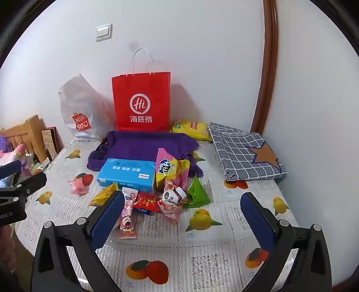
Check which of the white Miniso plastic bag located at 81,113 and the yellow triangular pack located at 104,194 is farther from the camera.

the white Miniso plastic bag

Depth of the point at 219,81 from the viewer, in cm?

roughly 56.7 centimeters

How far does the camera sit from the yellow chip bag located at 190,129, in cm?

roughly 59.1 centimeters

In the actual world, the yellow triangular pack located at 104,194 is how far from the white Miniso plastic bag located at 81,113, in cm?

roughly 38.8 centimeters

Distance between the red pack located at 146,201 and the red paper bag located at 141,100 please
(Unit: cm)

roughly 37.8 centimeters

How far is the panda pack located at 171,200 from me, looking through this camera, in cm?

roughly 27.8 centimeters

